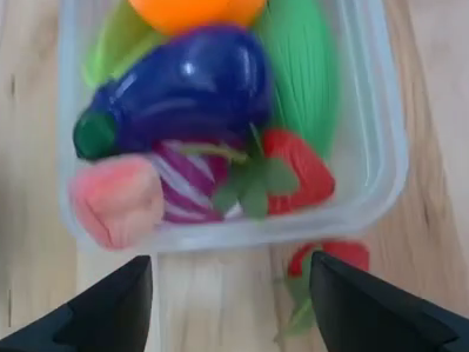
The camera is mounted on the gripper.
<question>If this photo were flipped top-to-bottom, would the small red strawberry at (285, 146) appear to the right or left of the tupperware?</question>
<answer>left</answer>
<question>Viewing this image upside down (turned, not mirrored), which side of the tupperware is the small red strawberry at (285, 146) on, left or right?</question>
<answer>right</answer>
